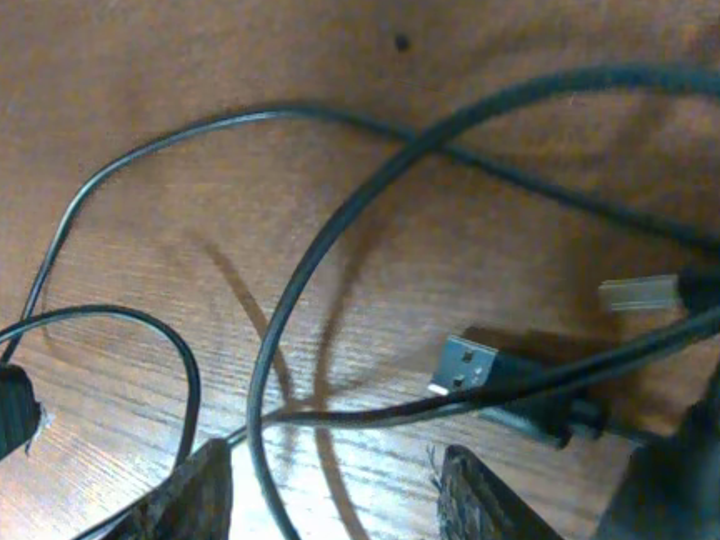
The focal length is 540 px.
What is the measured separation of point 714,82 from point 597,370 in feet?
0.179

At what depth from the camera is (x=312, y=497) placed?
0.149 m

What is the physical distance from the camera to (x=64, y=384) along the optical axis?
22.6cm

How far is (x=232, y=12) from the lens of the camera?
0.164m

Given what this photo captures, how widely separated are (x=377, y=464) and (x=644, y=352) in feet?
0.227

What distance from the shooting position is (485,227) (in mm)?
120

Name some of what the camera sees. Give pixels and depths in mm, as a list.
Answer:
- USB plug [469,367]: 117 mm

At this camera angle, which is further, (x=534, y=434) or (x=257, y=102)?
(x=257, y=102)

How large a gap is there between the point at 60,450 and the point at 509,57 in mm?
233

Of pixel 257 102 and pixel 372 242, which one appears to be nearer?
pixel 372 242

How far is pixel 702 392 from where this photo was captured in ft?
0.321

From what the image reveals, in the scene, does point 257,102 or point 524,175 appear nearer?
point 524,175

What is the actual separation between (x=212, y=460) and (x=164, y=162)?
0.426ft

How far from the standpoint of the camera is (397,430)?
0.437 ft

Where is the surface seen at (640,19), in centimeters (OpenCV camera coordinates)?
(5.2, -4.7, 10.2)

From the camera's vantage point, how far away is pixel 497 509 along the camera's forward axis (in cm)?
6.9

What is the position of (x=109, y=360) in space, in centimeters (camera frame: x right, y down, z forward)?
(-9.7, 3.5, 20.5)

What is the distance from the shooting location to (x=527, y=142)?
114 millimetres
